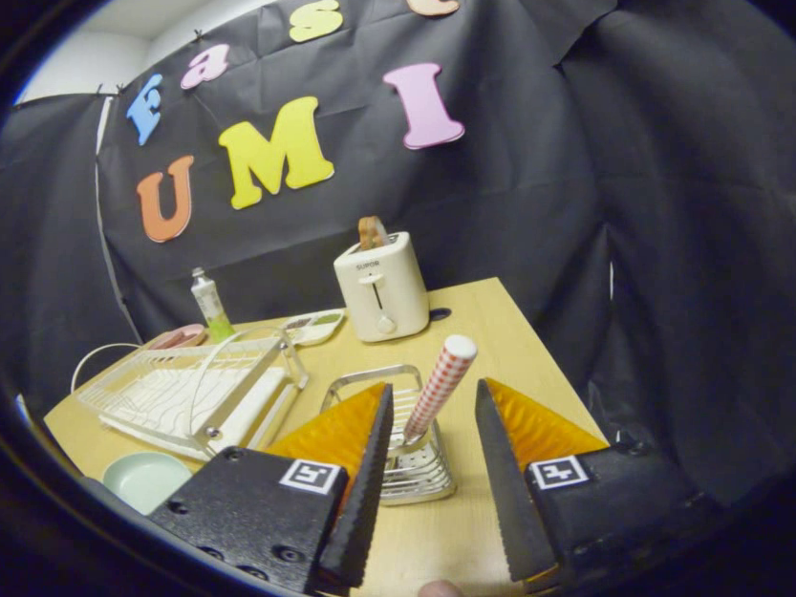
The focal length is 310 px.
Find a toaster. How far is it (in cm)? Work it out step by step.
Location: (380, 287)
Opposite edges: (344, 302), (422, 278)
Size in pixels = √((422 − 344)² + (302 − 278)²) = 82 px
Physical size ≈ 13.4 cm
Distance from the camera = focal length × physical size ÷ size in pixels = 310 × 13.4 ÷ 82 = 50.7 cm
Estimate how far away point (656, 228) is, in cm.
54.0
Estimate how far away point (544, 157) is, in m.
0.755
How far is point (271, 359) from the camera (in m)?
0.338
